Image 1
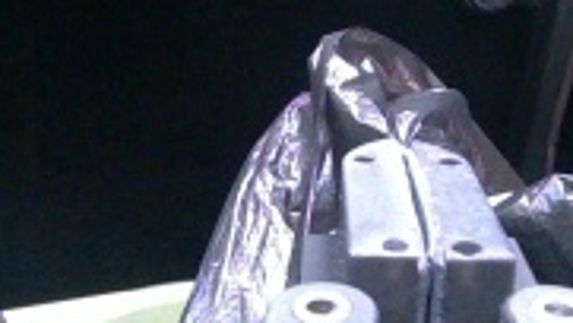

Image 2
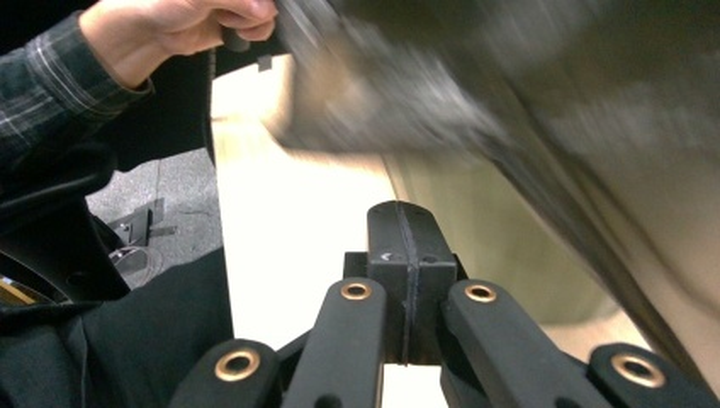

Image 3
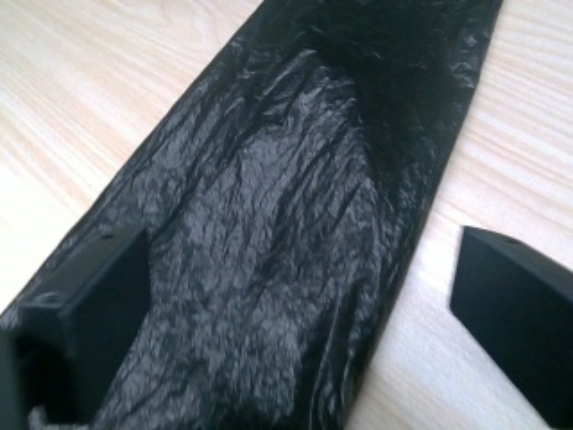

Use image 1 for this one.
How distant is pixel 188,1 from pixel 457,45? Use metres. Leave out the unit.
0.64
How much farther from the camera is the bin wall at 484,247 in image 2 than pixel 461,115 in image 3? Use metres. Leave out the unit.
0.06
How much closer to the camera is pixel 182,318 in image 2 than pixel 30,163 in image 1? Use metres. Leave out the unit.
0.96
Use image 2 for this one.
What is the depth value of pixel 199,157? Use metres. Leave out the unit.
1.66
